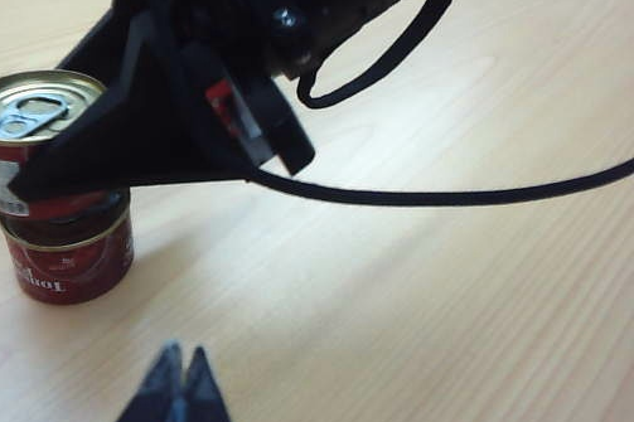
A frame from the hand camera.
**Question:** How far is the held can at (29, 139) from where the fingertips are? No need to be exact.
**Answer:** 129 millimeters away.

